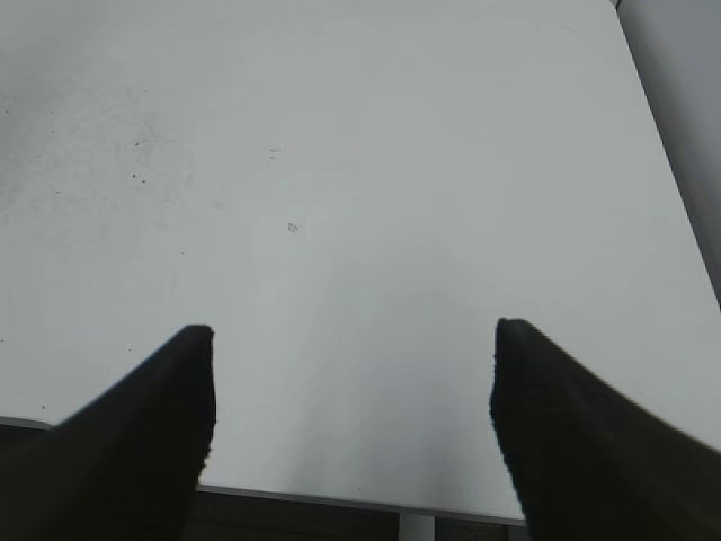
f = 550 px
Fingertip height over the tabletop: 0.212 meters
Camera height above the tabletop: 0.324 meters
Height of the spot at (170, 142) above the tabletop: 0.000 meters
